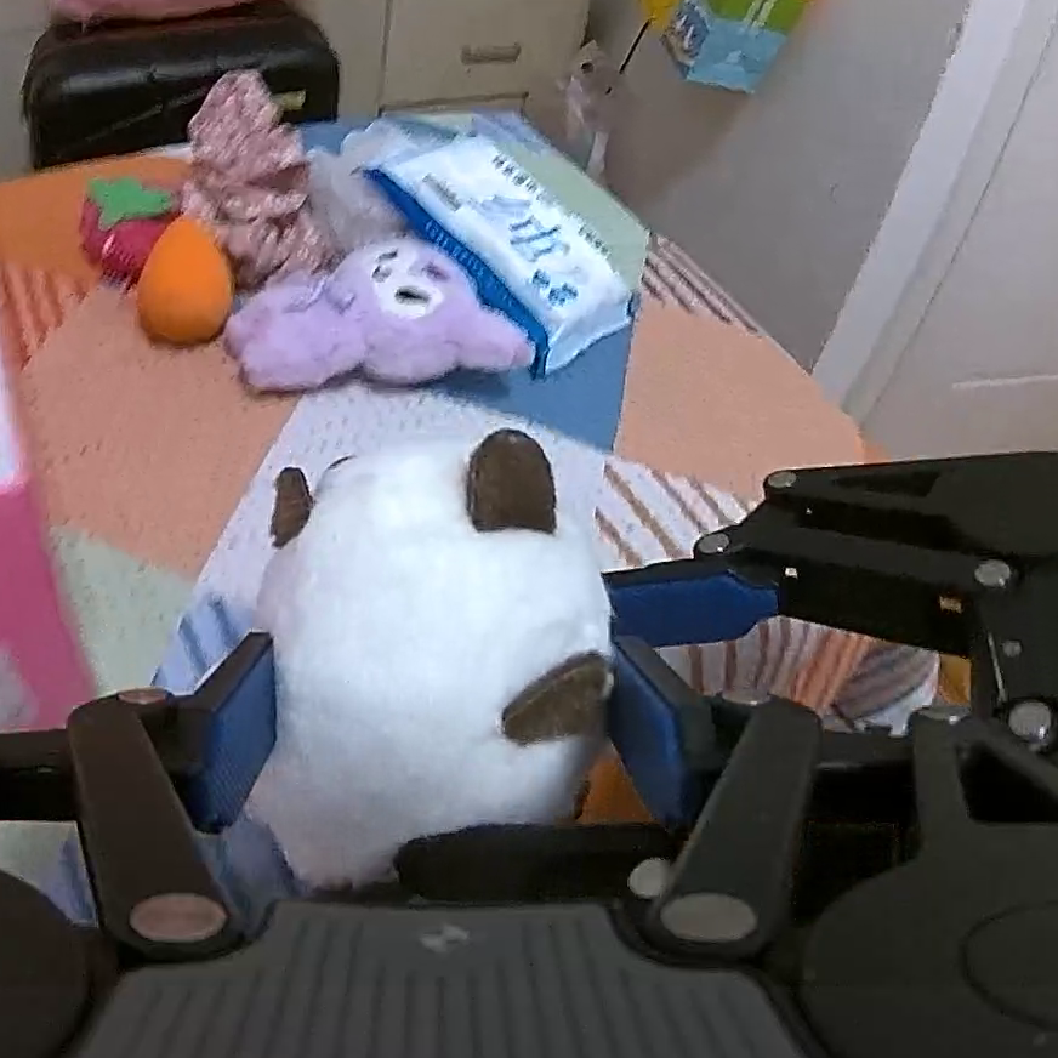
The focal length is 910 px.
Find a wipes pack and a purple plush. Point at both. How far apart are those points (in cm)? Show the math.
Wipes pack: at (512, 242), depth ≈ 39.2 cm
Purple plush: at (377, 314), depth ≈ 34.9 cm
Difference in the image plane ≈ 6.8 cm
Depth difference = 39.2 − 34.9 = 4.3 cm
Straight-line distance = √(difference in the image plane² + depth difference²) = √(6.8² + 4.3²) = 8.0 cm
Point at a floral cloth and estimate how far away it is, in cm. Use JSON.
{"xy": [250, 181], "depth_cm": 37.6}
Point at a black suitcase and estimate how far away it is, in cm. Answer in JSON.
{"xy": [183, 72], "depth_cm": 89.1}
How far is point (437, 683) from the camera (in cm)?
13.1
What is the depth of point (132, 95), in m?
0.882
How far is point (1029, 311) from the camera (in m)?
1.075
